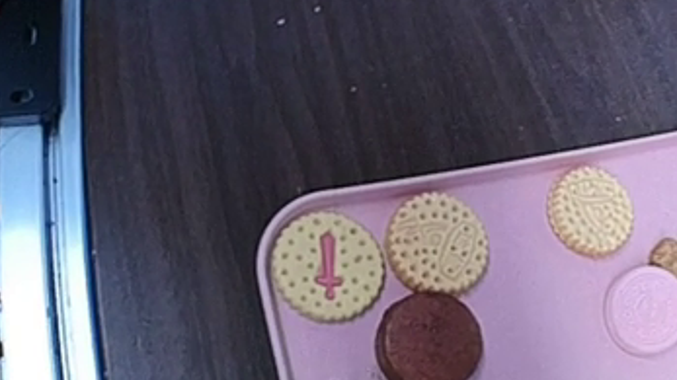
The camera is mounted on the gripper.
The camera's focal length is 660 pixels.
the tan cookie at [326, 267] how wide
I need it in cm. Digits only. 4.8
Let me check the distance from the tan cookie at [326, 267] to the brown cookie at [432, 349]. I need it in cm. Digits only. 5.6
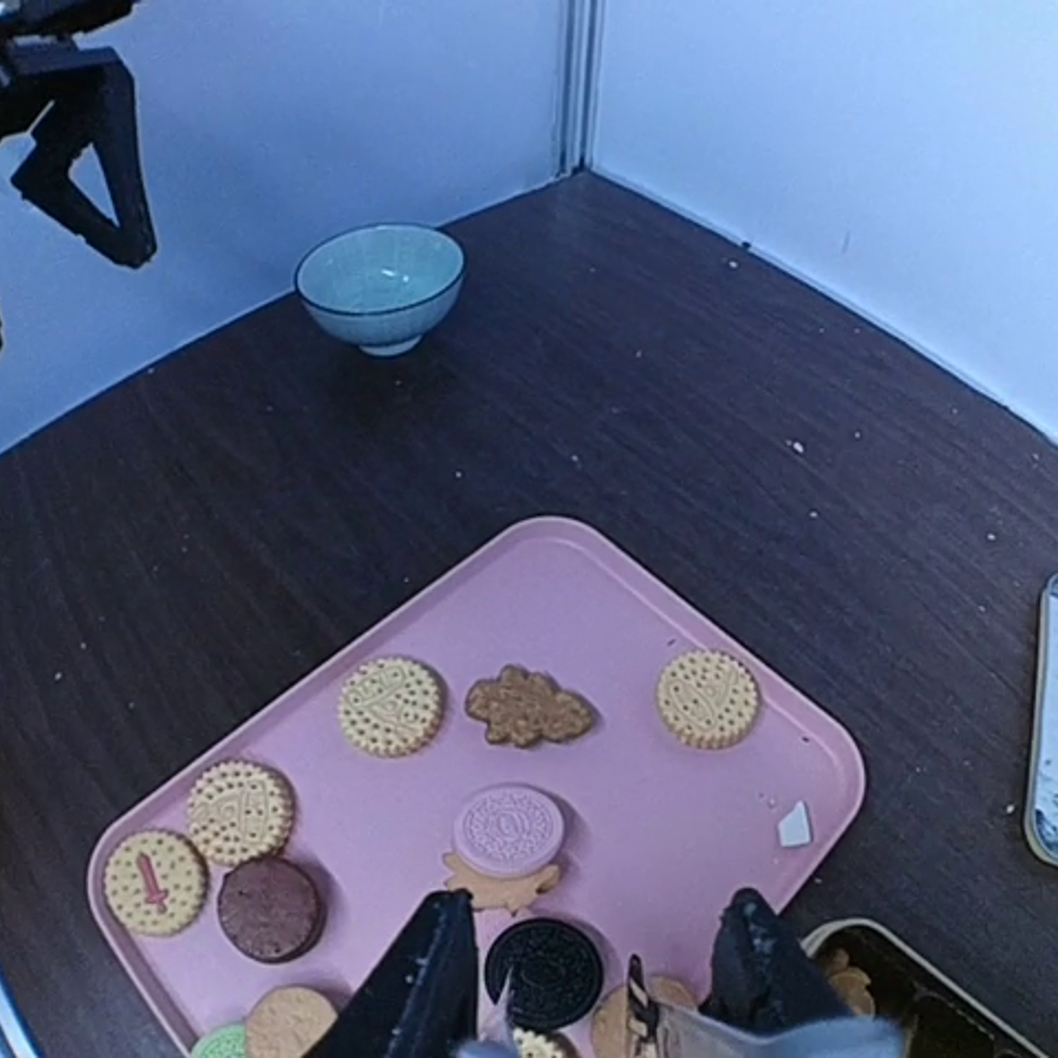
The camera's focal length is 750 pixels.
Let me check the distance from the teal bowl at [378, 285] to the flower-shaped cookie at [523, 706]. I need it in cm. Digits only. 31.8
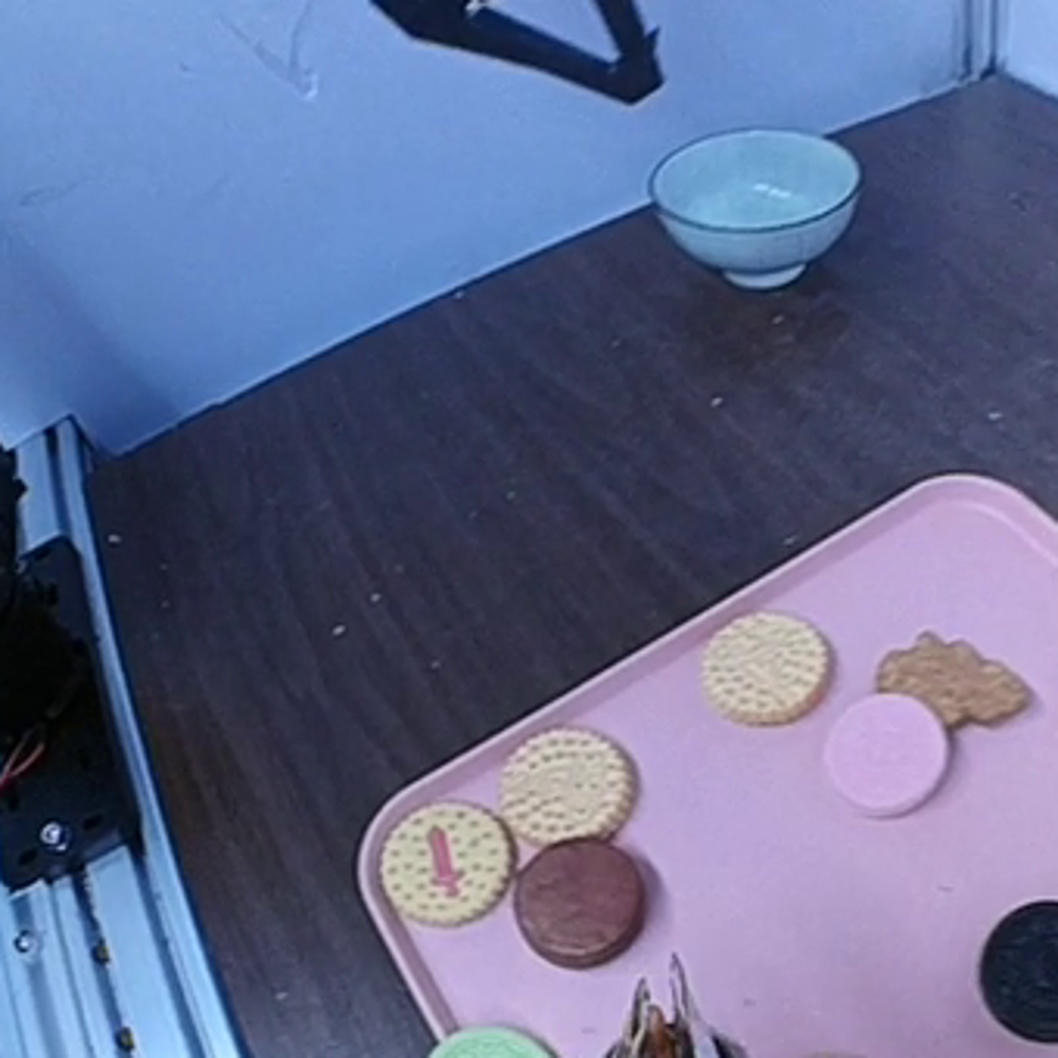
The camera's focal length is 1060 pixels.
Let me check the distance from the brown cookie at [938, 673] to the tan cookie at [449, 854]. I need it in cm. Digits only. 18.9
